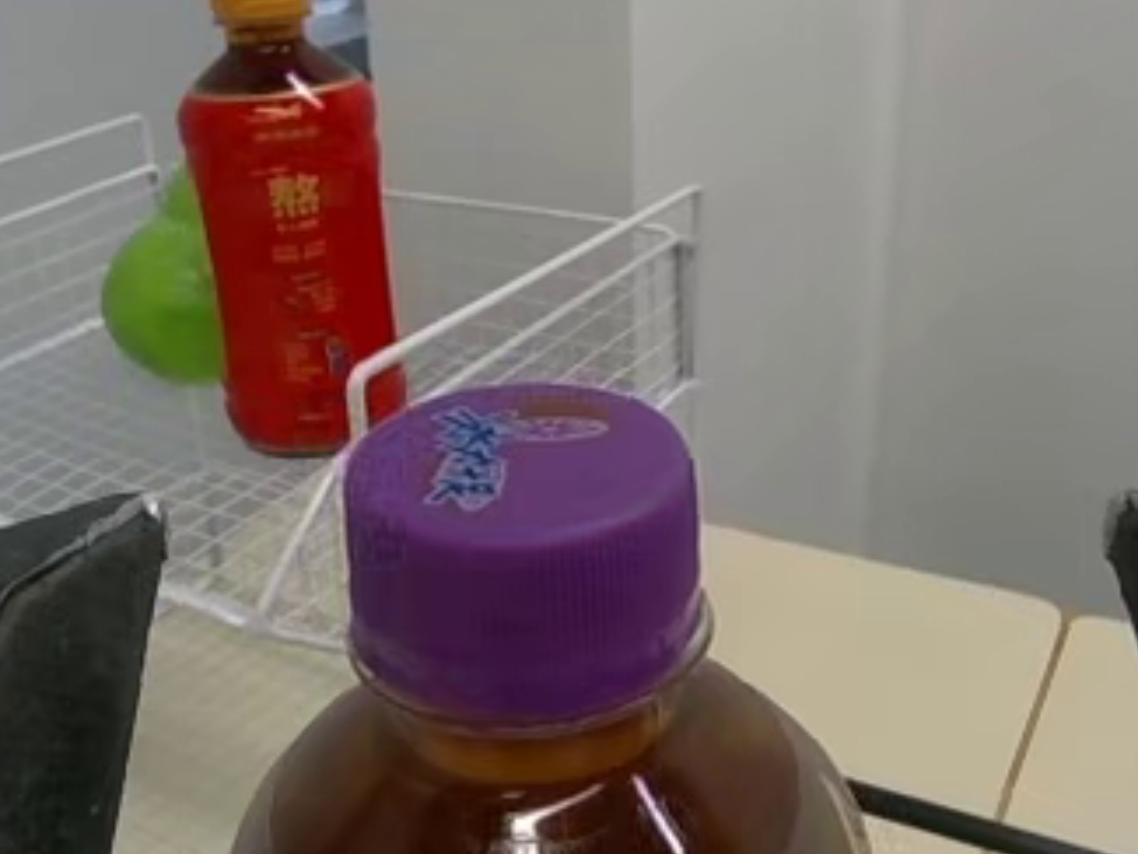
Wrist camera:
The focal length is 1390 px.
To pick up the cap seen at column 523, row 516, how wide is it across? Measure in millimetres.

25 mm

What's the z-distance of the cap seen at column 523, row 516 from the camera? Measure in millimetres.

93 mm

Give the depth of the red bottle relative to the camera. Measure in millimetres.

337 mm

